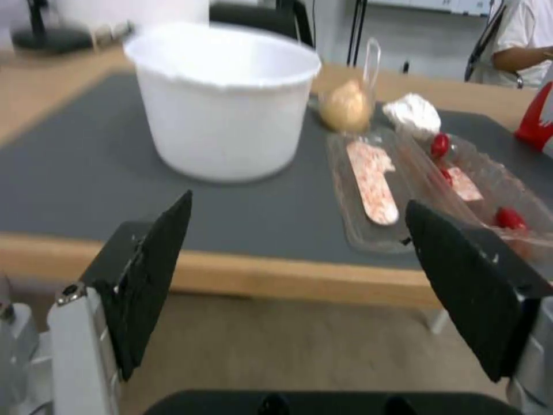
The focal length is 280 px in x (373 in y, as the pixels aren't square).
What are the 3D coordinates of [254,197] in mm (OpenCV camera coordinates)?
(-24, -10, 318)

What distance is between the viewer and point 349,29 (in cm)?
273.8

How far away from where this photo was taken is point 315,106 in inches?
20.74

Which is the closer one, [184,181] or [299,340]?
[184,181]

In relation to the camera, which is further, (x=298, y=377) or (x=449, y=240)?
(x=298, y=377)

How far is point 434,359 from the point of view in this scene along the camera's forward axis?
43.43 inches

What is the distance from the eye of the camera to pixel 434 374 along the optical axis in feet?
3.485

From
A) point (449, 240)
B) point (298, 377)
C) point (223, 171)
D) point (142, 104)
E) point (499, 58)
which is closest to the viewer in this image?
point (449, 240)

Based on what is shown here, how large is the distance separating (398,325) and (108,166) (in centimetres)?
120.4

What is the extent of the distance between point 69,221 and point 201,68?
264 mm

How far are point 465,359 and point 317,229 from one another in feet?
3.854

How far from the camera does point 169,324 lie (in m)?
1.104

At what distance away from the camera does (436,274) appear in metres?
0.102

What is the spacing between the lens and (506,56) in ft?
5.444

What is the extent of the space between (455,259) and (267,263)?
180 millimetres

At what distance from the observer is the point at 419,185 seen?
0.363m

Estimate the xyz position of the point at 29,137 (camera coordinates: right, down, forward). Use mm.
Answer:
(-314, -68, 354)

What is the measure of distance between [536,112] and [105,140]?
69.5cm

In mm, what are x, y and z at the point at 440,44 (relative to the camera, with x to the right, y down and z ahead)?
(1661, -1243, 2791)

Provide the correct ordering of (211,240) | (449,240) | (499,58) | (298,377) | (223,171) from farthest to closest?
(499,58) → (298,377) → (223,171) → (211,240) → (449,240)

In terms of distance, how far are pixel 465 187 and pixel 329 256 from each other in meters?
0.220

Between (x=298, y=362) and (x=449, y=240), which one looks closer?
(x=449, y=240)

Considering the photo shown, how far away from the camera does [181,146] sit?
12.11 inches
